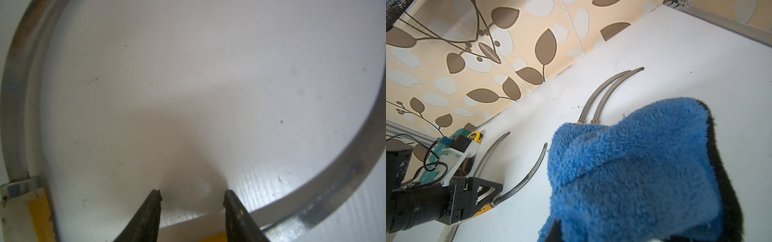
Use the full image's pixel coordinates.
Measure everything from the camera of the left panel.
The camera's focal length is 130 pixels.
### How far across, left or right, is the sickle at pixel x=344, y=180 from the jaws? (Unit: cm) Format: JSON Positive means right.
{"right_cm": 10.4}

